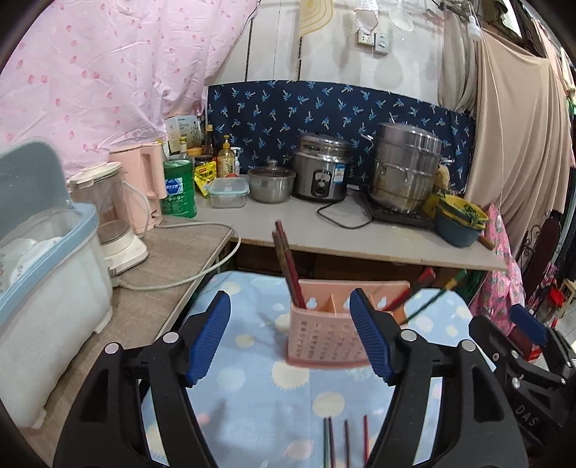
**Order the spot at (x=144, y=310) and the spot at (x=247, y=87) by distance to the camera: which is closest?**
the spot at (x=144, y=310)

**what is distance of the spot at (x=247, y=82) to the camera**
90.5cm

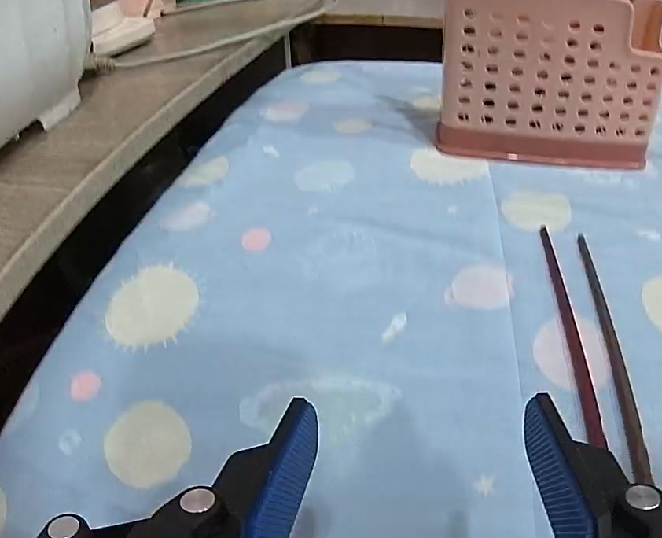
**Order the spot at (x=579, y=138) and the spot at (x=393, y=125) by distance to the camera: which is closest?**
the spot at (x=579, y=138)

**what is distance of the spot at (x=57, y=165) to the camera**
29.7cm

